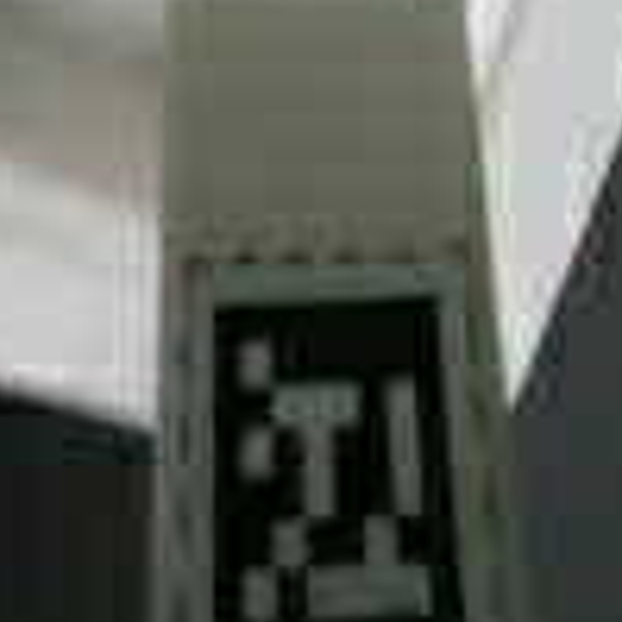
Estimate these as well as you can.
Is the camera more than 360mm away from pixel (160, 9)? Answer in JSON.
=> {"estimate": false}
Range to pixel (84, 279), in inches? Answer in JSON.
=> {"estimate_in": 6.4}
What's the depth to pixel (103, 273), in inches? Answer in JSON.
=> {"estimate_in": 6.4}
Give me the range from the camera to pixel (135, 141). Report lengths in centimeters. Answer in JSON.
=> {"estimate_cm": 16.7}
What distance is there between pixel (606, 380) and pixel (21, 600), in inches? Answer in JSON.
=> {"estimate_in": 5.3}
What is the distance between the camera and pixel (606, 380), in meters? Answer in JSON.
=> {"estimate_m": 0.214}
